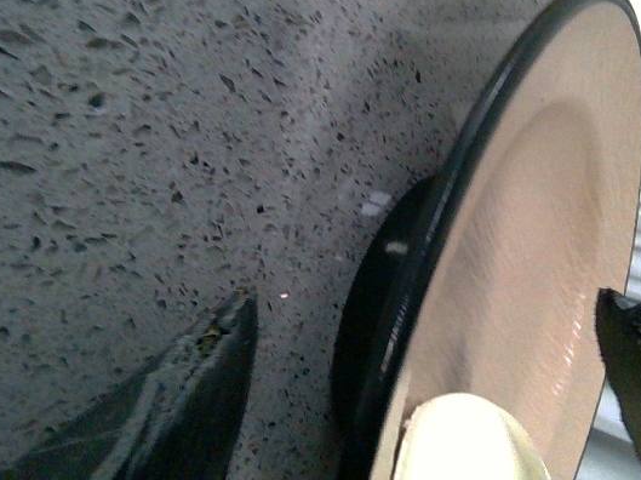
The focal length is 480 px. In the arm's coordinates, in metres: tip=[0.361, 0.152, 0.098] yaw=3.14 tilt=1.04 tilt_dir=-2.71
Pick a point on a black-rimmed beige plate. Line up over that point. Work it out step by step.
Black-rimmed beige plate: pixel (525, 220)
Spot straight below the gripper: (294, 273)
Gap right in the picture ≈ 0.099 m
Gap up in the picture ≈ 0.000 m
Picture right, in the arm's axes = (cos(yaw), sin(yaw)) = (cos(3.14), sin(3.14)) = (-1.000, 0.002)
Picture up, in the arm's axes = (-sin(yaw), cos(yaw)) = (-0.002, -1.000)
Move = gap right · picture right + gap up · picture up = 0.099 · (-1.000, 0.002) + 0.000 · (-0.002, -1.000) = (-0.099, 0.000) m
New position = tip + move = (0.361, 0.152) + (-0.099, 0.000) = (0.262, 0.152) m
Length of the move = √((-0.099)² + 0.000²) = 0.099 m
Lined up already (within 0.02 m)? 0.099 ≥ 0.02, so no
